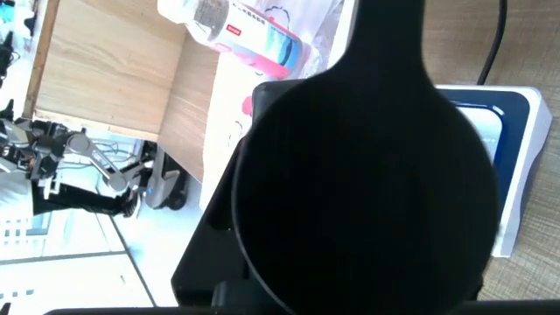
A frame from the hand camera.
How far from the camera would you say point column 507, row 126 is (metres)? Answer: 0.173
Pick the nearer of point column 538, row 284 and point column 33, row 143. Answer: point column 538, row 284
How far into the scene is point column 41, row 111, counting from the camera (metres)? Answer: 0.584
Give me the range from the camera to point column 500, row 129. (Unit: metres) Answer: 0.176
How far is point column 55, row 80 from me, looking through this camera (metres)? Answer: 0.578
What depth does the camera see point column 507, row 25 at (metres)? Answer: 0.235
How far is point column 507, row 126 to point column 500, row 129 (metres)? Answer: 0.004
